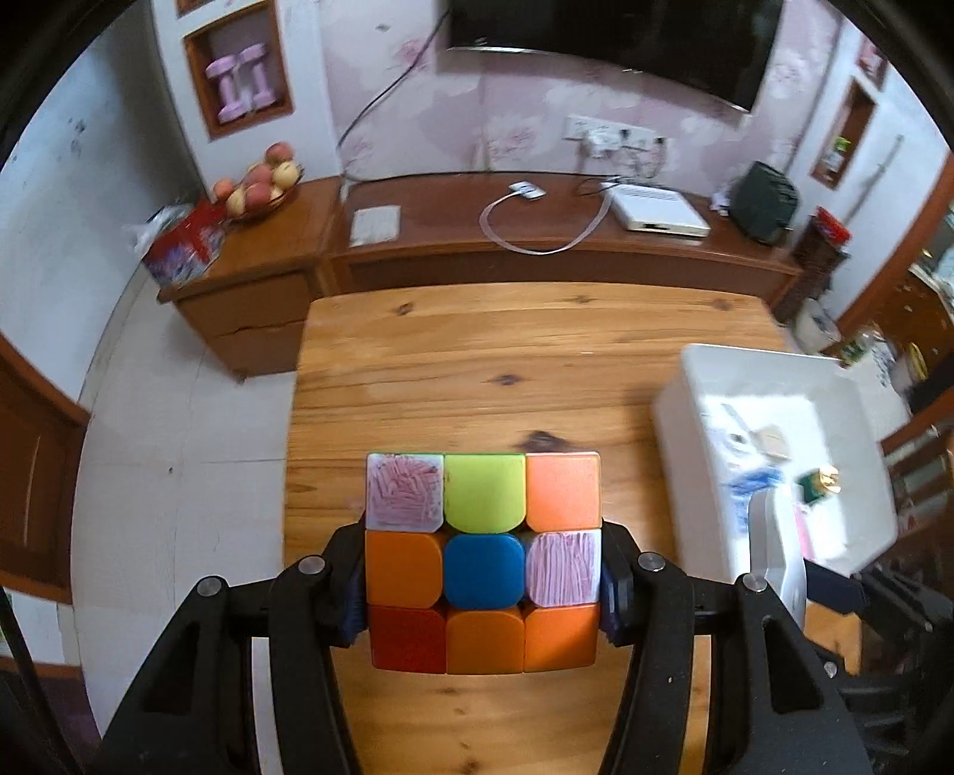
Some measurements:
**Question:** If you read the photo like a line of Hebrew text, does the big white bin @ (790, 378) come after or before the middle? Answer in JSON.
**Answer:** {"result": "before"}

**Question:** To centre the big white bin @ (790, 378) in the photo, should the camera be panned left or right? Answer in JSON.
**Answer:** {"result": "right"}

